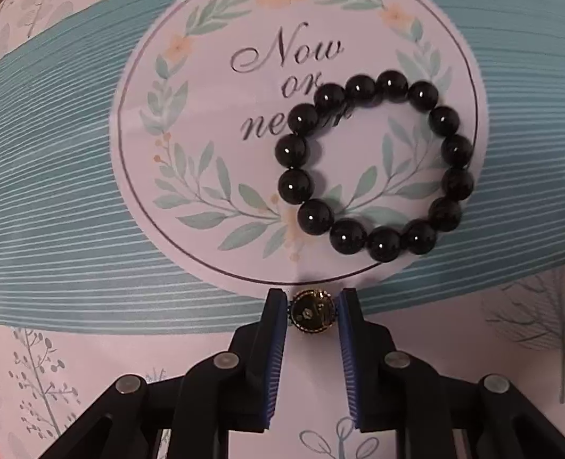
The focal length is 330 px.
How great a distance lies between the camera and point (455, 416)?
0.208ft

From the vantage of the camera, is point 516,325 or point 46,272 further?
point 46,272

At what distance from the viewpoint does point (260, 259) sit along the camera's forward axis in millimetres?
144

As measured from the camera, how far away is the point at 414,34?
0.473ft

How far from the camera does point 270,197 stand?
0.478 ft

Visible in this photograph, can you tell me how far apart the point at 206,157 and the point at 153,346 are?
9.7cm

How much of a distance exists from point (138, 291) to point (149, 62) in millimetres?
127

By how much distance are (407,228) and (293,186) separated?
0.05 metres

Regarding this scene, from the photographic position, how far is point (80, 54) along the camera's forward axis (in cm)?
17.1

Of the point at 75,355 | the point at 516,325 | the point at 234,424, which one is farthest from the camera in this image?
the point at 75,355

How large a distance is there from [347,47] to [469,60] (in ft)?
0.23

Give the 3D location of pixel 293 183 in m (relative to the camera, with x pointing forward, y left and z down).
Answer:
(0.133, -0.004, -0.019)

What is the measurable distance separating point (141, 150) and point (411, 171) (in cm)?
13.5

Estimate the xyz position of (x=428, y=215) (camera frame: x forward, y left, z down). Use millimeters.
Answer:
(129, -62, -6)

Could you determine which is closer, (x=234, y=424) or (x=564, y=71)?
(x=234, y=424)

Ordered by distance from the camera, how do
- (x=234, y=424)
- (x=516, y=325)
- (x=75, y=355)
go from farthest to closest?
(x=75, y=355) > (x=516, y=325) > (x=234, y=424)

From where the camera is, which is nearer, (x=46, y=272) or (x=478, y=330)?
(x=478, y=330)

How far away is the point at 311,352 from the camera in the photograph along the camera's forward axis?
0.451ft

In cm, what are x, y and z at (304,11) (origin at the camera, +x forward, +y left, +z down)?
(15.3, -1.0, -12.1)

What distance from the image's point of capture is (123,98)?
16.1 cm

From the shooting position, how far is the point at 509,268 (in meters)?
0.13

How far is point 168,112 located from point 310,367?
14.3cm

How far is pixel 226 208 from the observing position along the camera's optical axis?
0.485 ft
